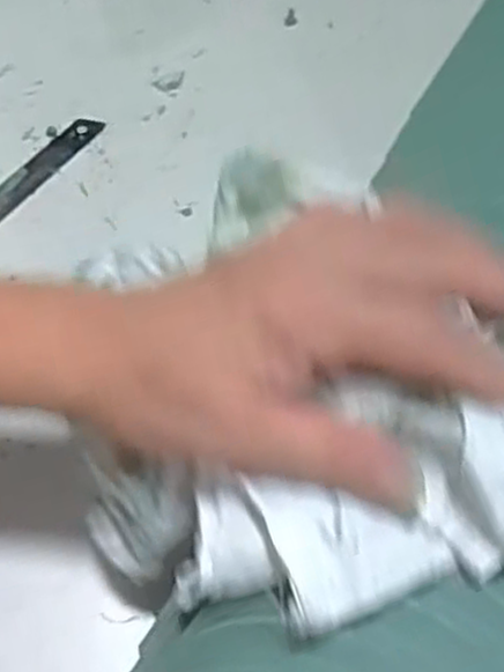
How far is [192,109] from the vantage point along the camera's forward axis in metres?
0.521

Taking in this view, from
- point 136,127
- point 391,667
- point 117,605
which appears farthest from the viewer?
point 136,127

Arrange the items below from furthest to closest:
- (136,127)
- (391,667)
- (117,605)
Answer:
(136,127) > (117,605) > (391,667)

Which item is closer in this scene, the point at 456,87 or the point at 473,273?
the point at 473,273

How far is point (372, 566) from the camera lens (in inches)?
10.64

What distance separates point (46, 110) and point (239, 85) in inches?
4.49

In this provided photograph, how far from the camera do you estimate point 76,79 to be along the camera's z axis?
0.521 metres

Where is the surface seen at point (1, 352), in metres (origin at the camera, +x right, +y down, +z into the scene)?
(-0.078, 0.005, 0.274)

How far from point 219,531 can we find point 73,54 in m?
0.346

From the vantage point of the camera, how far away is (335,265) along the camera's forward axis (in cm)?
28.3

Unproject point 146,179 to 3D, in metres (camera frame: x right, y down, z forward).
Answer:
(-0.060, -0.087, 0.497)

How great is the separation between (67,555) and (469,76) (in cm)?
29.4

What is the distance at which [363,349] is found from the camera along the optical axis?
0.277 meters

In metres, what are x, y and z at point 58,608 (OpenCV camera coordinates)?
(-0.087, 0.123, 0.397)

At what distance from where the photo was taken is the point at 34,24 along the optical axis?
53.5 cm

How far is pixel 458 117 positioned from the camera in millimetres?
425

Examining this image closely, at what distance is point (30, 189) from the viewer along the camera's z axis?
491mm

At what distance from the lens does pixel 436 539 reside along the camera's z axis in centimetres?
27.5

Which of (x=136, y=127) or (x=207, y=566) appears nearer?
(x=207, y=566)

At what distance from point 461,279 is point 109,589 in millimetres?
221

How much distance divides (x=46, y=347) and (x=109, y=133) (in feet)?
0.855

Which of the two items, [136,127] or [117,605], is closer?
[117,605]
